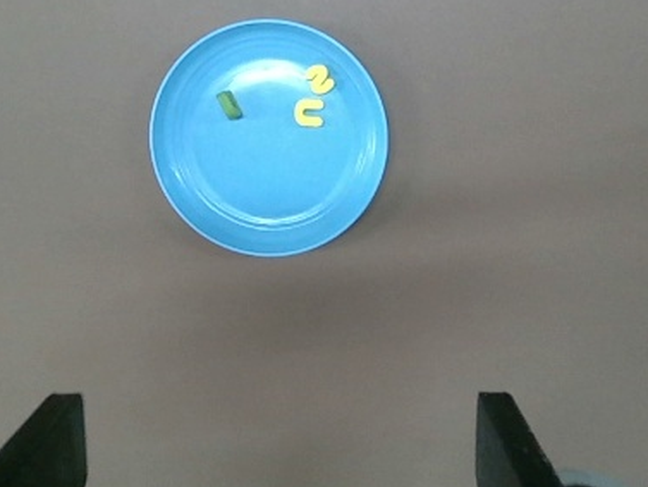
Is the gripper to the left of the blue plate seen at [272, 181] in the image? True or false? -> False.
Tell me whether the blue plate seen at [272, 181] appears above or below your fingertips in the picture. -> Above.
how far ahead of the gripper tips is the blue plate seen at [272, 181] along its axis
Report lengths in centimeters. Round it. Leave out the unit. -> 41
